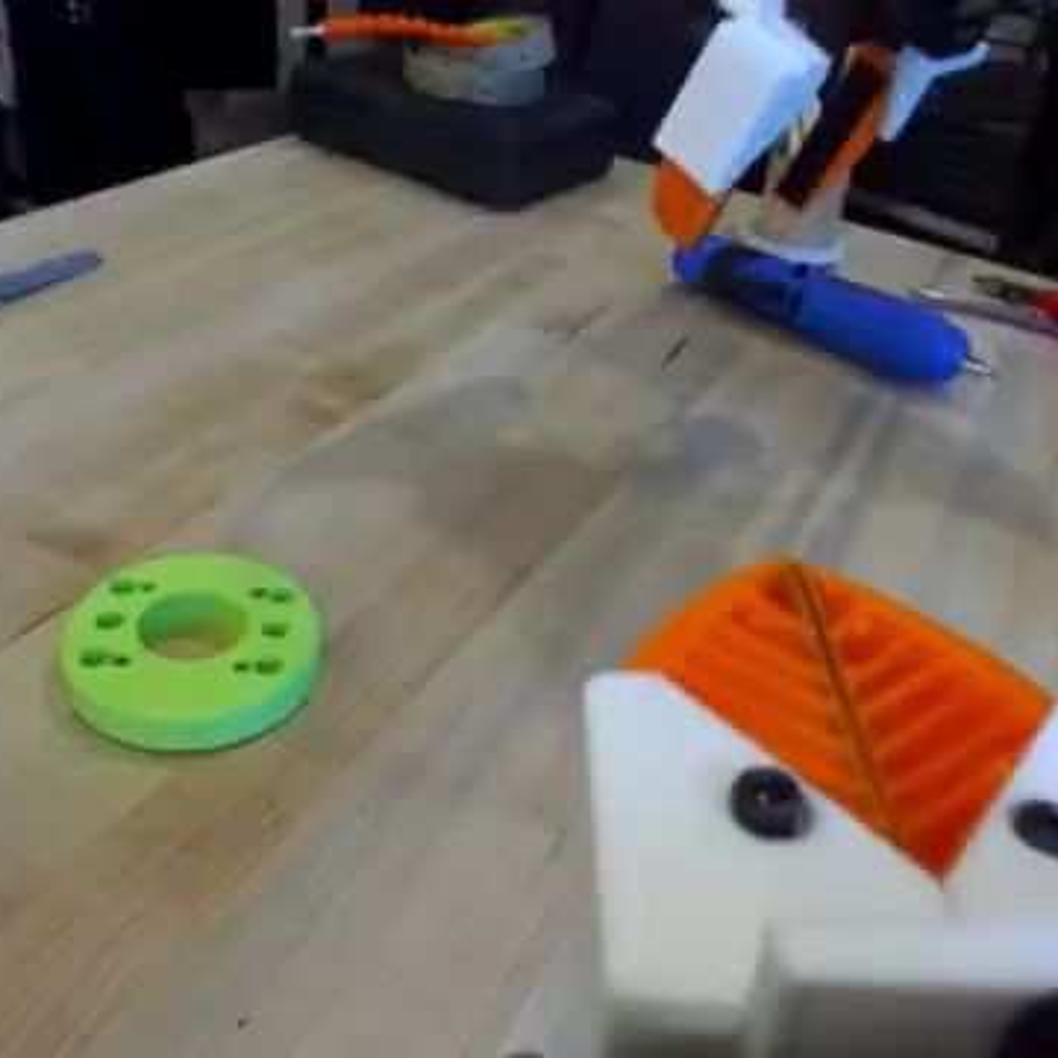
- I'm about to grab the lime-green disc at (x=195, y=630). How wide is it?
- about 8.6 cm
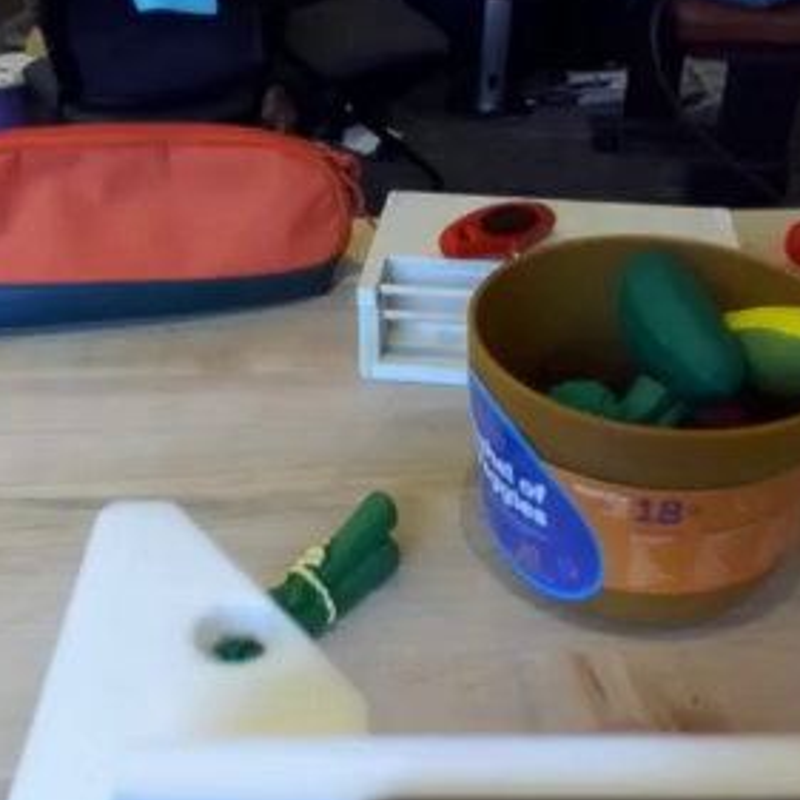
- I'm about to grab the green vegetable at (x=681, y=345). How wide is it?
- about 3.3 cm
